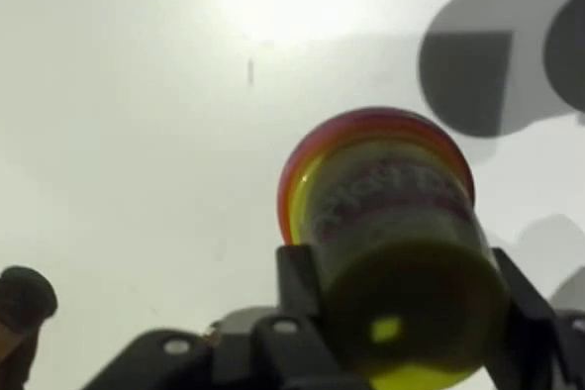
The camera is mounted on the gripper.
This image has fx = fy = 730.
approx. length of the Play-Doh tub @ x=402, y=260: 2.8 inches
